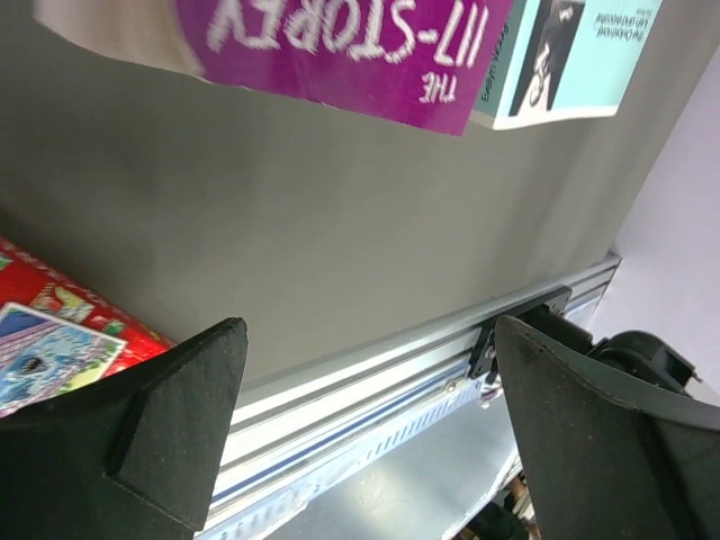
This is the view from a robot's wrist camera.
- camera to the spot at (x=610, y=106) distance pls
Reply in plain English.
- It's 0.29m away.
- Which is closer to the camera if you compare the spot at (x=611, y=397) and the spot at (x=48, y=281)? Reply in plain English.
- the spot at (x=611, y=397)
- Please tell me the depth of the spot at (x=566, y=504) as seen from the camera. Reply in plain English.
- That's 0.09m.
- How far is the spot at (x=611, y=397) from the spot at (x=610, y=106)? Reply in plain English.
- Around 0.28m.
